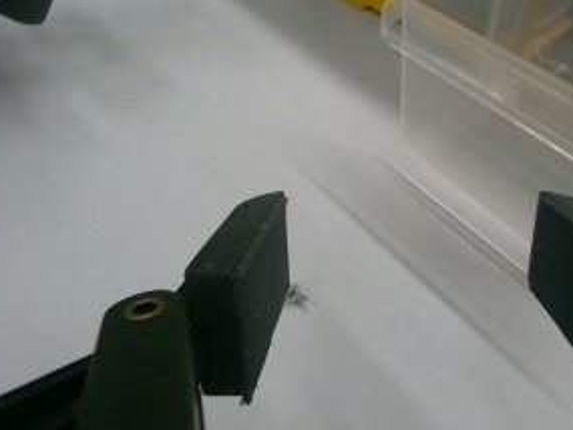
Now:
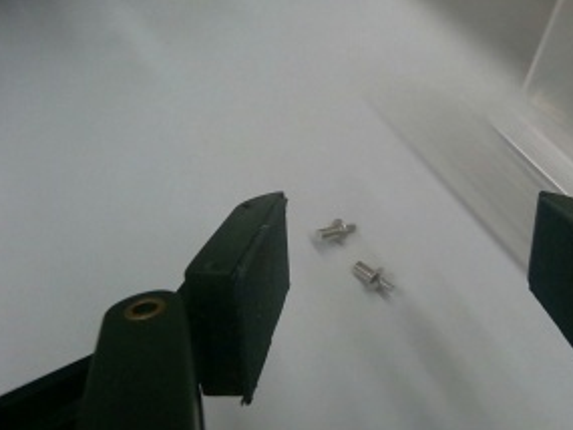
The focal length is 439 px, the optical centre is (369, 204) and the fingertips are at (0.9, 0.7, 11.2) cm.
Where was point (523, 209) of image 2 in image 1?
[422, 233]
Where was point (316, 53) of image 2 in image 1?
[240, 118]
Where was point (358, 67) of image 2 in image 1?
[276, 126]
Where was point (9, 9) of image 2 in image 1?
out of view
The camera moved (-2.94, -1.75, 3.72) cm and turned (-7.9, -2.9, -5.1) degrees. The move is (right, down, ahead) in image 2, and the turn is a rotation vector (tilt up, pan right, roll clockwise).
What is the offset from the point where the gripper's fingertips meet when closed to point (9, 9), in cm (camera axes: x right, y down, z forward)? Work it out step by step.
Match in image 1: out of view, so can't triangulate
Estimated depth ≈ 23.1 cm
Right of the camera ≈ -19.1 cm
Down from the camera ≈ -10.4 cm
Offset = (right, down, depth) - fingertips = (-19.1, -10.4, 23.1) - (0.9, 0.7, 11.2) = (-20.0, -11.1, 11.9) cm
Would the fingertips close on that exact spot? no
